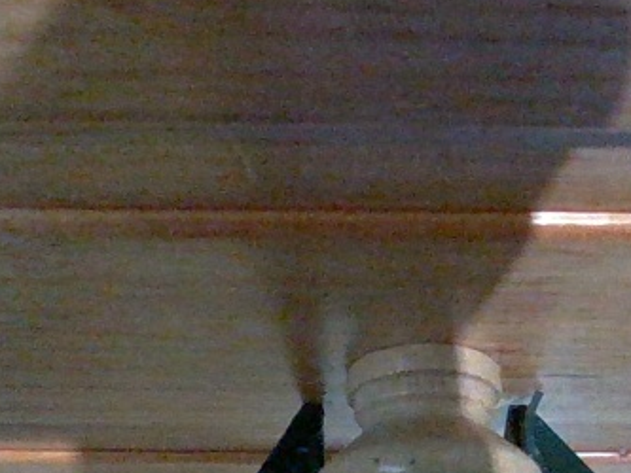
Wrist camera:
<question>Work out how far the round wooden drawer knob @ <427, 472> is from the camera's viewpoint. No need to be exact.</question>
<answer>7 cm.</answer>
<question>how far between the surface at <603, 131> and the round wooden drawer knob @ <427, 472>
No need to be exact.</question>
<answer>4 cm.</answer>
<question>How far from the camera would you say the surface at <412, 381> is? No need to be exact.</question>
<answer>8 cm.</answer>
